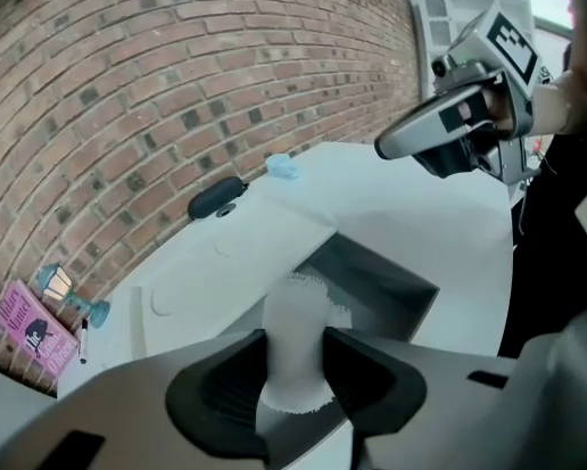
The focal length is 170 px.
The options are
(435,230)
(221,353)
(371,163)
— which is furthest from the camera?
(371,163)

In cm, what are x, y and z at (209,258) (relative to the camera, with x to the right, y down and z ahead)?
(-9.7, 2.7, 18.6)

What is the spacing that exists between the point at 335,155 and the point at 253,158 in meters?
0.258

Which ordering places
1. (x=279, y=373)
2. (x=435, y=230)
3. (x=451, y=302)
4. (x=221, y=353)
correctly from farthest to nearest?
(x=435, y=230), (x=451, y=302), (x=279, y=373), (x=221, y=353)

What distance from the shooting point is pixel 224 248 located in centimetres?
19.2

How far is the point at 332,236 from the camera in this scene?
0.173 metres

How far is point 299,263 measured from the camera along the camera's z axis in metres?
0.155

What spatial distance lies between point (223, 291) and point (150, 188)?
385mm

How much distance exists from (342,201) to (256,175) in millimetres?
329

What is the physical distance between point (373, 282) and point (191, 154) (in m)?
0.486

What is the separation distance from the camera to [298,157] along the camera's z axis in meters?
0.578

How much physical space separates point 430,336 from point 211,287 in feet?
0.756

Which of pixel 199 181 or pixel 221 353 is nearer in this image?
pixel 221 353

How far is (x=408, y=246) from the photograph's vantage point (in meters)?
0.216

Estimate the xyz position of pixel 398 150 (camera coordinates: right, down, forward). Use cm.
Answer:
(8.7, -7.2, 12.4)

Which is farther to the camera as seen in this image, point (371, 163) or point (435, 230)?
point (371, 163)

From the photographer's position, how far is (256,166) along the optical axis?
1.744ft

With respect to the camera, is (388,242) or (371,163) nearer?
(388,242)

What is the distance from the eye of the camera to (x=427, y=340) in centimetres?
12.9

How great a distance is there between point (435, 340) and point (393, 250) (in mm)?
125

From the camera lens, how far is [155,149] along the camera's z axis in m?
0.322

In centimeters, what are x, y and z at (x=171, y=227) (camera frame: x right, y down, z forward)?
(-33.2, -2.6, 41.1)

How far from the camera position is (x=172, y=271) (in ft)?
0.614
